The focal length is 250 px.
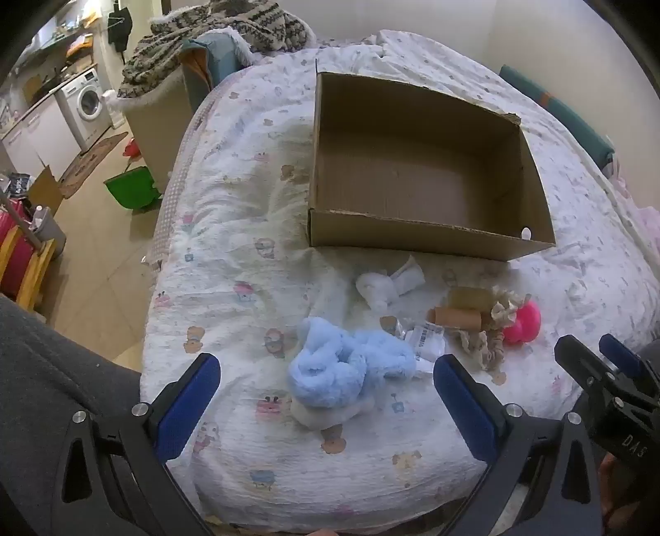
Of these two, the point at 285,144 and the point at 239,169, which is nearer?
the point at 239,169

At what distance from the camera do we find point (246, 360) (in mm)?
212

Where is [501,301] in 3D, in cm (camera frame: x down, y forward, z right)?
(2.2, 21.6, 17.9)

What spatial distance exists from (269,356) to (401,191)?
250mm

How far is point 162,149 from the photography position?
0.67 m

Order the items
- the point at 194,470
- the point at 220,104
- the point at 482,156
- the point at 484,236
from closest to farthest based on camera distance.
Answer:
the point at 194,470, the point at 484,236, the point at 482,156, the point at 220,104

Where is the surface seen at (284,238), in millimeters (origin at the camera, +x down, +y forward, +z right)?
(-44, 264, -44)

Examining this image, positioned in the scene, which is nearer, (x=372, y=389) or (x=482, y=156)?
(x=372, y=389)

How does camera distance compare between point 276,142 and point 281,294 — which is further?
point 276,142

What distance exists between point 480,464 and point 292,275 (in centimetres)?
25.2

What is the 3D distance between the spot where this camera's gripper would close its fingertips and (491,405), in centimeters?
8.6

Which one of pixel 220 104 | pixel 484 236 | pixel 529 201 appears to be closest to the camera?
pixel 484 236

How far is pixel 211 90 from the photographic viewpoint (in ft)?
1.29

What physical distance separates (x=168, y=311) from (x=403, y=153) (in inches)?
13.87

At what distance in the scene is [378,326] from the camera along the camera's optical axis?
235mm

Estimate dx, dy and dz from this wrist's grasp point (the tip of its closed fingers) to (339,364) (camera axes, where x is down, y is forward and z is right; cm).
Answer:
(2.1, 3.3, 0.9)

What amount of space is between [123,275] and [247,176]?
875mm

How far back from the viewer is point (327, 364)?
0.536 feet

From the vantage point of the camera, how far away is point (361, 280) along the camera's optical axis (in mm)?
234

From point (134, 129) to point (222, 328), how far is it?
0.89m

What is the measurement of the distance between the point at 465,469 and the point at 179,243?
1.234 feet

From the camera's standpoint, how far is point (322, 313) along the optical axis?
22.7cm

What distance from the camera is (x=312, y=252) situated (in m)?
0.26

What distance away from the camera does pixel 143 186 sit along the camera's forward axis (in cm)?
81.7

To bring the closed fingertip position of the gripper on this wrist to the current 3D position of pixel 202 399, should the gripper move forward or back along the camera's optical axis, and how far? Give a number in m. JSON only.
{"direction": "back", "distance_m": 0.045}

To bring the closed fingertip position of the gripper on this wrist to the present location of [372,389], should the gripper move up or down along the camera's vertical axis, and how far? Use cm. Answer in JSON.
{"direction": "down", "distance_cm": 4.0}

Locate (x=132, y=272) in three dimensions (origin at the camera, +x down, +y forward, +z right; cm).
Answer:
(-3.3, 79.9, -77.9)
